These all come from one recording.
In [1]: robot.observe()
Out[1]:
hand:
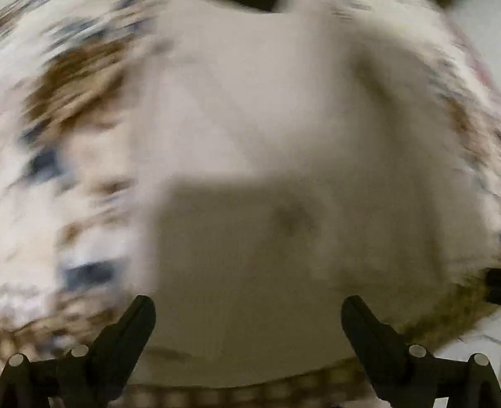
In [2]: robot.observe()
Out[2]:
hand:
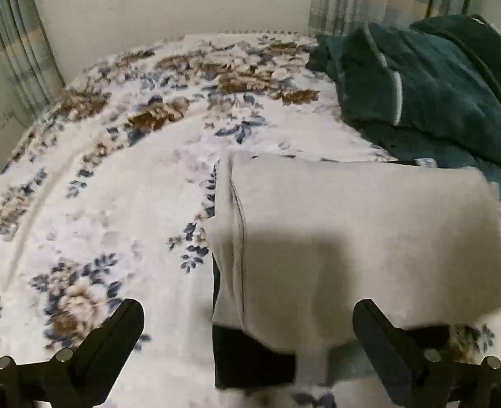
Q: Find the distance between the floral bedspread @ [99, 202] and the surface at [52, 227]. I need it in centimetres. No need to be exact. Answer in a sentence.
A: The distance of the floral bedspread @ [99, 202] from the surface at [52, 227] is about 11cm.
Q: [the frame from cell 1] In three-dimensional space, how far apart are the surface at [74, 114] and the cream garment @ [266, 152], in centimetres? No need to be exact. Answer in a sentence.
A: The actual distance between the surface at [74, 114] and the cream garment @ [266, 152] is close to 18cm.
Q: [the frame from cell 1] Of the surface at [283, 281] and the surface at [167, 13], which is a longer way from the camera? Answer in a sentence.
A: Measured from the camera, the farther of the surface at [283, 281] and the surface at [167, 13] is the surface at [167, 13].
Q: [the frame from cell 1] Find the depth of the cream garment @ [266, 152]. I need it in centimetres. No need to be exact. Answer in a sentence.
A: The distance between the camera and the cream garment @ [266, 152] comes out to 21cm.
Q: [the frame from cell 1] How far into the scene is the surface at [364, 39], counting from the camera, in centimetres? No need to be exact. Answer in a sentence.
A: The distance from the camera to the surface at [364, 39] is 28cm.
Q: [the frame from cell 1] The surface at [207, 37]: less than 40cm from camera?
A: Yes.
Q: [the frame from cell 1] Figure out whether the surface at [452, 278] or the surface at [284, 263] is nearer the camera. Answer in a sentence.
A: Of the surface at [284, 263] and the surface at [452, 278], nearest the camera position is the surface at [284, 263].
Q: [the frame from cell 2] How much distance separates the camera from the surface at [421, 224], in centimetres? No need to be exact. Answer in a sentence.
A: The surface at [421, 224] appears at a camera distance of 19cm.
